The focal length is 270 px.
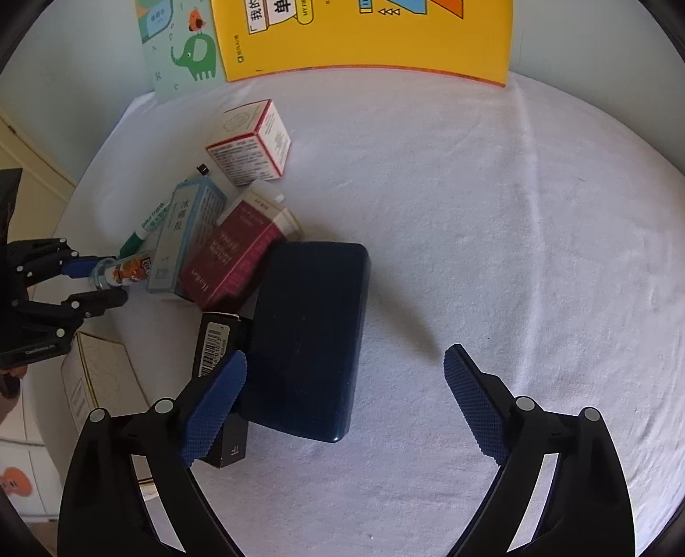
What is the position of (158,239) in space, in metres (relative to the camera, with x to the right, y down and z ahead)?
(-0.118, -0.024, 0.143)

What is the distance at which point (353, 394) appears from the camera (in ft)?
0.376

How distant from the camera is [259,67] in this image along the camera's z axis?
0.238 m

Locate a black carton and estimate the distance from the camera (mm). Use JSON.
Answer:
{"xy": [215, 343], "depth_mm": 117}

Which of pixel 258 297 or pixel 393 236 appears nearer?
pixel 258 297

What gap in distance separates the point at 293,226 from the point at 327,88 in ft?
0.545

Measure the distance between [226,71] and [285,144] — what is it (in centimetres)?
21.1

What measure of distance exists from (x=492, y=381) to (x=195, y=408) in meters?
0.098

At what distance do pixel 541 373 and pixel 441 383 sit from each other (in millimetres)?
61

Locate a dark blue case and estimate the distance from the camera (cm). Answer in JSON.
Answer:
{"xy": [307, 339], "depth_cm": 11.6}

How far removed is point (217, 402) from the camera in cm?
8.2

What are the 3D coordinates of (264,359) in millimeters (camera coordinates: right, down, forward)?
(-35, 37, 116)

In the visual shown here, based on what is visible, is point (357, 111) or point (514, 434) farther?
point (357, 111)

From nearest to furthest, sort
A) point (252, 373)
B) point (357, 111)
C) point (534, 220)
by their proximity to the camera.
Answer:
point (252, 373), point (534, 220), point (357, 111)

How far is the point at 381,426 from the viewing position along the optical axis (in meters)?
0.117

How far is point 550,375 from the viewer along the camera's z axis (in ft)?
0.360

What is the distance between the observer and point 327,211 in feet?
0.525

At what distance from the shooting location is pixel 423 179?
0.514 ft

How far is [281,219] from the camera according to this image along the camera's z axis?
13.1 centimetres
